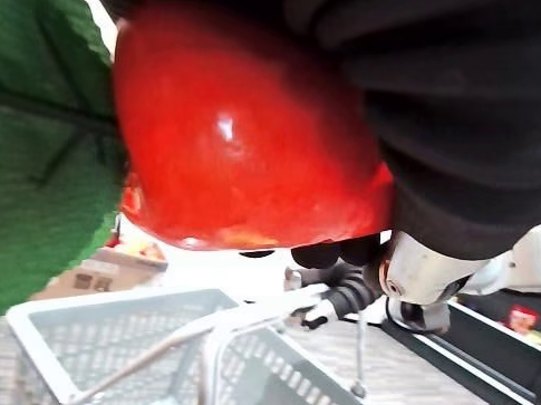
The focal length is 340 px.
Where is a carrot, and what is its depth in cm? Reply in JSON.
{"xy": [250, 142], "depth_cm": 6.8}
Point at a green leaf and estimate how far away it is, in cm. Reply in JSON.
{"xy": [3, 142], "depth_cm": 5.4}
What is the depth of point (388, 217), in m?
0.105
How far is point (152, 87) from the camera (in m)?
0.064
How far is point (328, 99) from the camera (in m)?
0.073
